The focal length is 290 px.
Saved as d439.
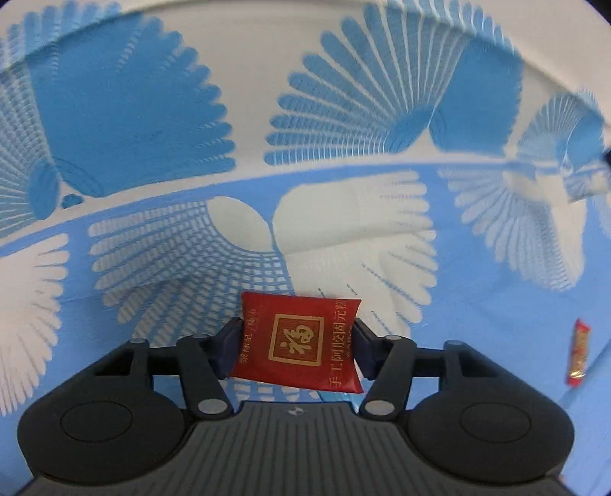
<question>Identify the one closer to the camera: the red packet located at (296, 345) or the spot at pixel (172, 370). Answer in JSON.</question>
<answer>{"result": "spot at pixel (172, 370)"}</answer>
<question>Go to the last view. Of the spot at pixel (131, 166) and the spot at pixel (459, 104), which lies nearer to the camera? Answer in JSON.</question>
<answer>{"result": "spot at pixel (131, 166)"}</answer>
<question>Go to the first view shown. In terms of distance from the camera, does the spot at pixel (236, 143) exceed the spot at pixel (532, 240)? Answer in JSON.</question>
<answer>{"result": false}</answer>
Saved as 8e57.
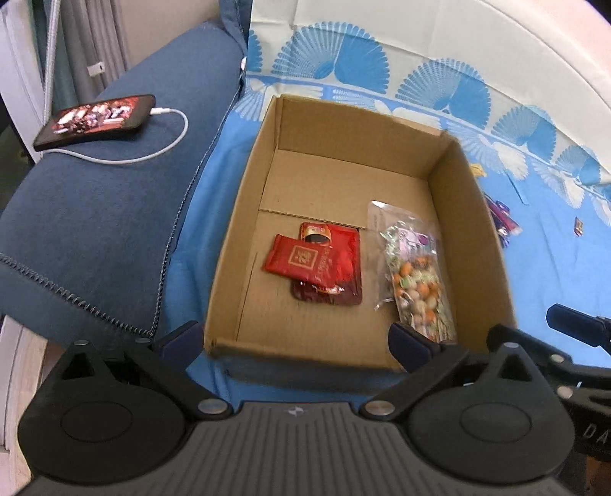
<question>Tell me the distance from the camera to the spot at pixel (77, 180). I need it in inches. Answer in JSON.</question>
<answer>{"result_in": 8.2}</answer>
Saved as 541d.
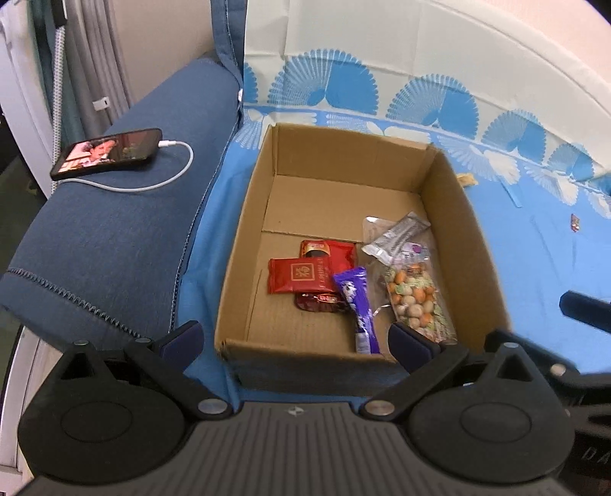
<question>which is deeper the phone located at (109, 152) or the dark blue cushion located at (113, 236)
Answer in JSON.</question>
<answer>{"result": "phone"}</answer>
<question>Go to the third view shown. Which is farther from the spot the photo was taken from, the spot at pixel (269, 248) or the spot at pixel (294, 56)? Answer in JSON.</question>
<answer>{"result": "spot at pixel (294, 56)"}</answer>
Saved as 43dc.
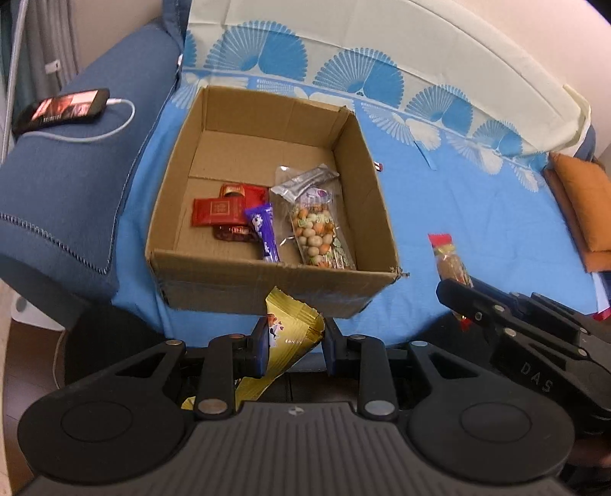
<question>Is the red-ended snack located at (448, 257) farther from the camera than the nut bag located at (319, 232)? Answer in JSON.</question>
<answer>{"result": false}</answer>
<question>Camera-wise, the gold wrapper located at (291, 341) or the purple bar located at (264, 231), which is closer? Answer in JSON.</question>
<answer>{"result": "gold wrapper"}</answer>
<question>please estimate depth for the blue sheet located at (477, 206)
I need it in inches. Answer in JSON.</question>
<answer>{"result_in": 24.9}</answer>
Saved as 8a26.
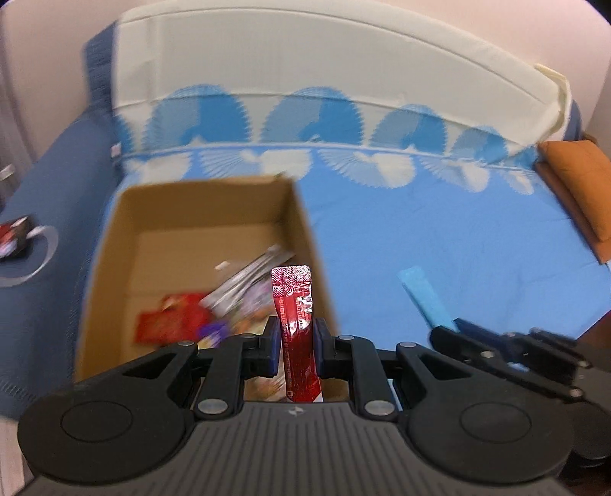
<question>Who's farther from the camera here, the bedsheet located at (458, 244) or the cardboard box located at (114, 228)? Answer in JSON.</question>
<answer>{"result": "bedsheet"}</answer>
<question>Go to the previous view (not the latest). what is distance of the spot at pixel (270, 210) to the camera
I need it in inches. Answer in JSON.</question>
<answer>{"result_in": 15.2}</answer>
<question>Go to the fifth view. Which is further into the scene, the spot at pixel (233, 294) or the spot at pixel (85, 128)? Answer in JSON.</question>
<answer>{"result": "spot at pixel (85, 128)"}</answer>
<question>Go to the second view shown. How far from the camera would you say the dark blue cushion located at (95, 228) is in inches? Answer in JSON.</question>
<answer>{"result_in": 8.2}</answer>
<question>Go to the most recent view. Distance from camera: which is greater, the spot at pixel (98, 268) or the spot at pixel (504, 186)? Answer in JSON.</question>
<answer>{"result": "spot at pixel (504, 186)"}</answer>
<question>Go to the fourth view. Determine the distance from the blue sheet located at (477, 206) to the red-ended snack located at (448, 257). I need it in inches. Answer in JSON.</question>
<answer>{"result_in": 23.7}</answer>
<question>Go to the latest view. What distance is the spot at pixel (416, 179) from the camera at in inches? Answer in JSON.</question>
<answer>{"result_in": 26.7}</answer>
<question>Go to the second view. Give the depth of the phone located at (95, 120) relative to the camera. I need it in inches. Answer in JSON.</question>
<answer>{"result_in": 9.2}</answer>
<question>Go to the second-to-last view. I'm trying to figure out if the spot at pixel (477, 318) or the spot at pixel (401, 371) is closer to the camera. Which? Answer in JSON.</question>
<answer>{"result": "spot at pixel (401, 371)"}</answer>
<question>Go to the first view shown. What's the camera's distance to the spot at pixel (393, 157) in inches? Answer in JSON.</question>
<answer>{"result_in": 8.9}</answer>
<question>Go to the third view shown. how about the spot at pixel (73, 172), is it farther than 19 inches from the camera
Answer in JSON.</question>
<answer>{"result": false}</answer>
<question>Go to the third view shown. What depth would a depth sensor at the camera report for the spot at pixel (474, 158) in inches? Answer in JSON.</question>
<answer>{"result_in": 23.8}</answer>
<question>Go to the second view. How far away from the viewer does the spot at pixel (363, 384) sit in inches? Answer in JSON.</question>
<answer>{"result_in": 9.2}</answer>
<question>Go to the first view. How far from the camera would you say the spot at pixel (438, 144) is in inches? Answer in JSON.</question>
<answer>{"result_in": 9.0}</answer>
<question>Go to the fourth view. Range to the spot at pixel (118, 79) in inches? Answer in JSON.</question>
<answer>{"result_in": 13.8}</answer>
